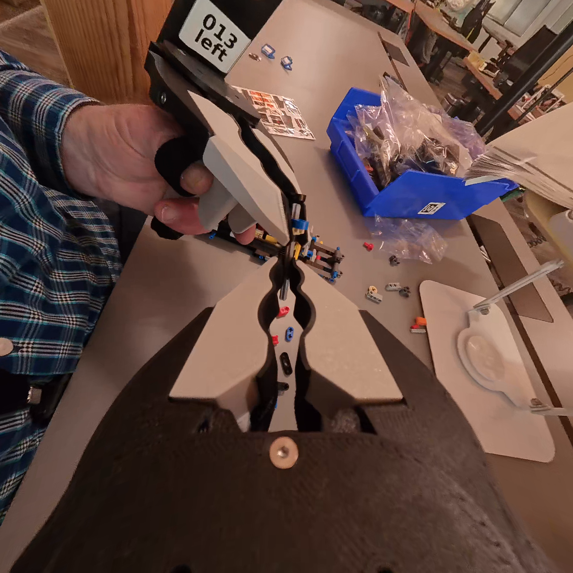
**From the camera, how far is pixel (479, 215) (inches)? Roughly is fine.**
22 inches

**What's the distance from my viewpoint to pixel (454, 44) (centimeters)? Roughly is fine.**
320 centimeters

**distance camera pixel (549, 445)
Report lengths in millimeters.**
301 millimeters

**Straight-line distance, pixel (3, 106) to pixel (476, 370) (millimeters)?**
536 millimeters

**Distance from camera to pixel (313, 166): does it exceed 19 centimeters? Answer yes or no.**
yes

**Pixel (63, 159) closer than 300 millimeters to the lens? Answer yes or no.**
yes

